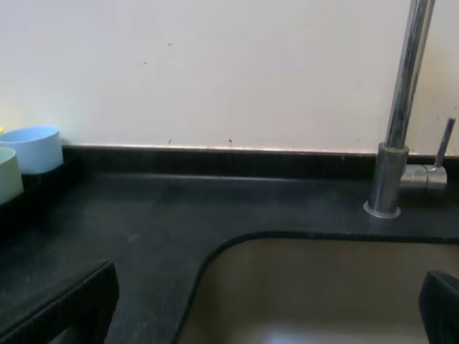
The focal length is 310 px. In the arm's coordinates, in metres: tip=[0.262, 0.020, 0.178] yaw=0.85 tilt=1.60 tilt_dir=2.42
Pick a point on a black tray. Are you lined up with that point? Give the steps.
Black tray: pixel (0, 221)
Where the gripper would land, going straight down: below the image
Error right in the image ≈ -0.321 m
Error up in the image ≈ 0.215 m
Image right, in the arm's axes = (cos(yaw), sin(yaw)) = (cos(0.85), sin(0.85)) = (0.660, 0.751)
Image up, in the arm's axes = (-sin(yaw), cos(yaw)) = (-0.751, 0.660)
Move = error right × image right + error up × image up = -0.321 × (0.660, 0.751) + 0.215 × (-0.751, 0.660) = (-0.373, -0.099) m
New position = tip + move = (0.262, 0.020) + (-0.373, -0.099) = (-0.111, -0.079) m
Distance to move = √((-0.373)² + (-0.099)²) = 0.386 m
Lined up (within 0.02 m)? 0.386 ≥ 0.02, so no
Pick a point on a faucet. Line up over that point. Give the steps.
Faucet: pixel (395, 175)
Where the gripper would land, going straight down: below the image
Error right in the image ≈ 0.146 m
Error up in the image ≈ 0.278 m
Image right, in the arm's axes = (cos(yaw), sin(yaw)) = (cos(0.85), sin(0.85)) = (0.660, 0.751)
Image up, in the arm's axes = (-sin(yaw), cos(yaw)) = (-0.751, 0.660)
Move = error right × image right + error up × image up = 0.146 × (0.660, 0.751) + 0.278 × (-0.751, 0.660) = (-0.112, 0.293) m
New position = tip + move = (0.262, 0.020) + (-0.112, 0.293) = (0.150, 0.313) m
Distance to move = √((-0.112)² + 0.293²) = 0.314 m
Lined up before the move (within 0.02 m)? 0.314 ≥ 0.02, so no
